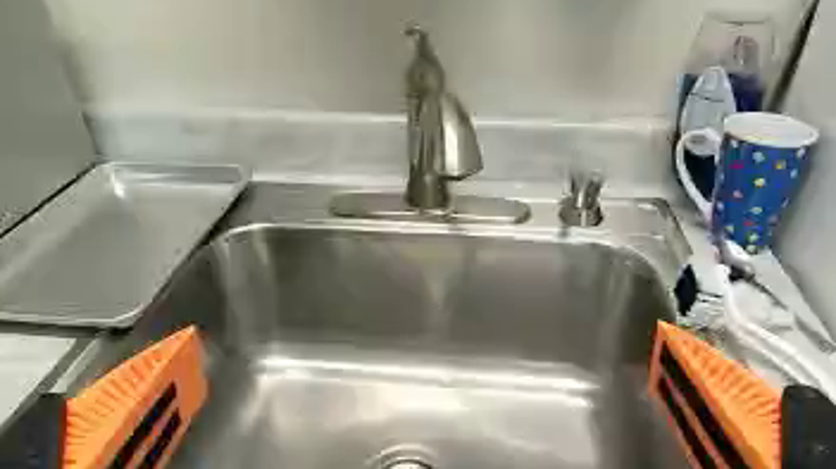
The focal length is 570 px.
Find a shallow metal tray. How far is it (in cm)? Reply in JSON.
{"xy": [91, 260], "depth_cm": 66.2}
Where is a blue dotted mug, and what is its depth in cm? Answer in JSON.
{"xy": [763, 146], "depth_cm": 56.8}
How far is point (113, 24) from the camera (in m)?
0.770
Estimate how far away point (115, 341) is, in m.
0.550
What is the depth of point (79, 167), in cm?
78.1
